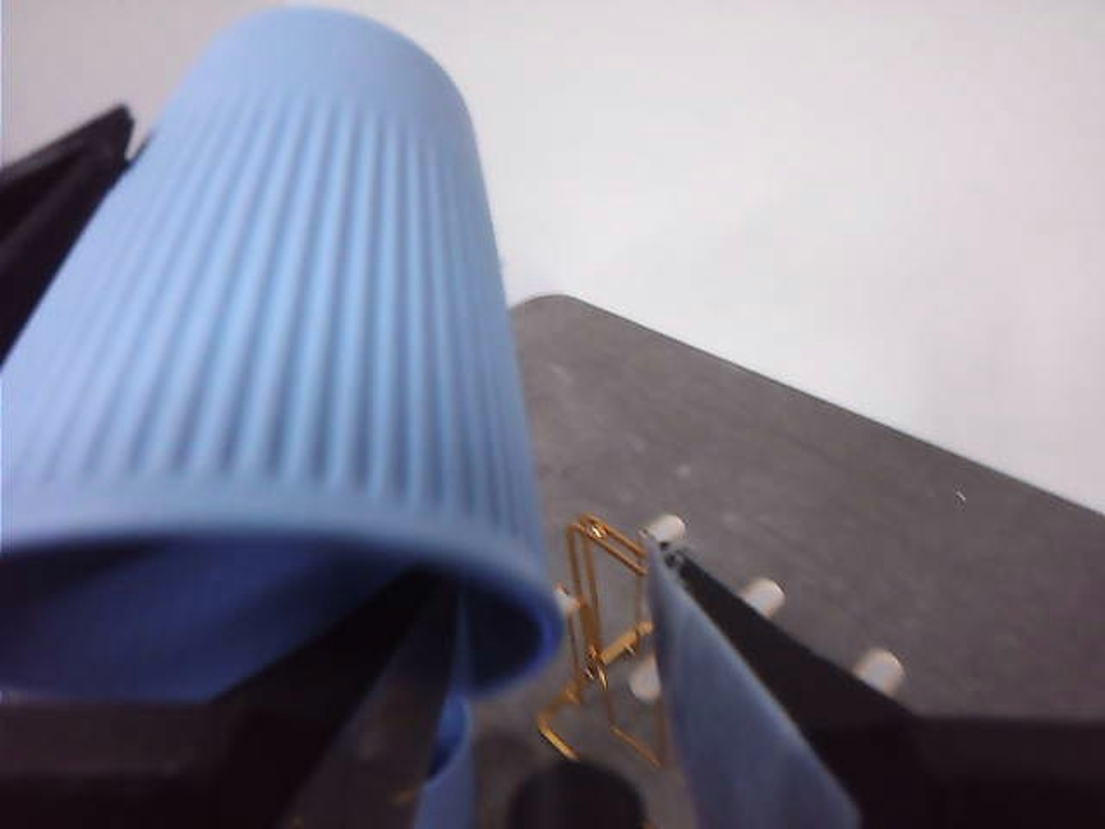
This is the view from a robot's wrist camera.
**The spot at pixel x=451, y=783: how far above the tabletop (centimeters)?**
8.2 cm

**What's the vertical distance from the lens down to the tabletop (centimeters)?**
52.9 cm

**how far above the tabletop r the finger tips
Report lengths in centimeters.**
43.3 cm

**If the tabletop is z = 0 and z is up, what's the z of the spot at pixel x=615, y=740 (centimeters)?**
0.0 cm

